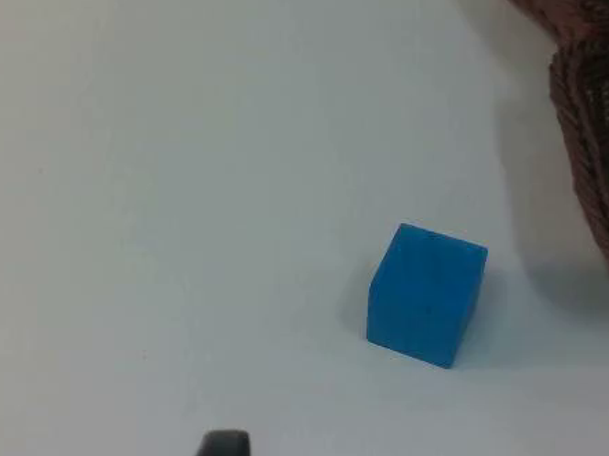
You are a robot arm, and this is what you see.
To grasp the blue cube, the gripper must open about five centimetres.
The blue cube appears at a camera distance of forty-four centimetres.
